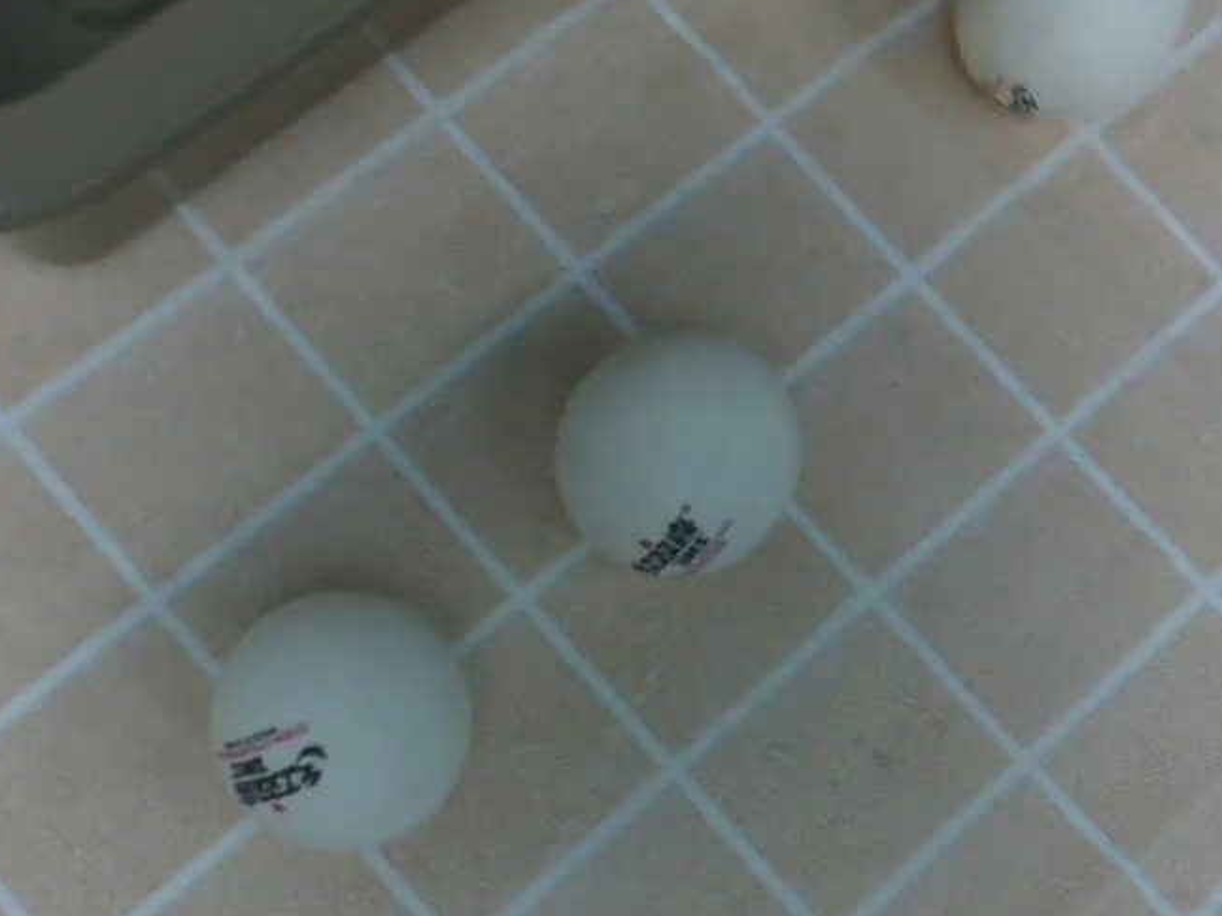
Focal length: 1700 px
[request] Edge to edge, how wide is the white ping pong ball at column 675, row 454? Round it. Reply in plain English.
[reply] From the image, the width of the white ping pong ball at column 675, row 454 is estimated at 4 cm.
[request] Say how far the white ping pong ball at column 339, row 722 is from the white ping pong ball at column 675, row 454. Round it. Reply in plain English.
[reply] The distance from the white ping pong ball at column 339, row 722 to the white ping pong ball at column 675, row 454 is 7 cm.
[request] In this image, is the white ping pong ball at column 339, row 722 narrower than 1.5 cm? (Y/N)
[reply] N
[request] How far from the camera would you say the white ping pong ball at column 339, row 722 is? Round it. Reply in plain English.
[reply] The range from the camera to the white ping pong ball at column 339, row 722 is 24 cm.
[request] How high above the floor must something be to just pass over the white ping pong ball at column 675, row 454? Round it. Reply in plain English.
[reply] The top of the white ping pong ball at column 675, row 454 is 4 cm above the floor.
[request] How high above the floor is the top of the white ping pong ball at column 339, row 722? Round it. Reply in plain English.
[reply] The top of the white ping pong ball at column 339, row 722 is 4 cm above the floor.
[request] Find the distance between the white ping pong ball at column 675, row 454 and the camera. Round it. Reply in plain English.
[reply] The picture puts the white ping pong ball at column 675, row 454 at a depth of 26 cm.
